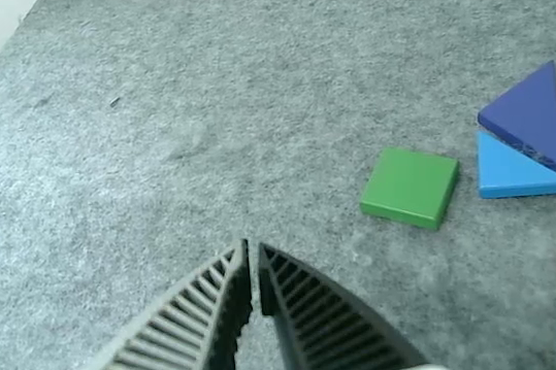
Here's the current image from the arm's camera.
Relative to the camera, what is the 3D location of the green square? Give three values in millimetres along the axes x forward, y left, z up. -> (205, -55, -4)
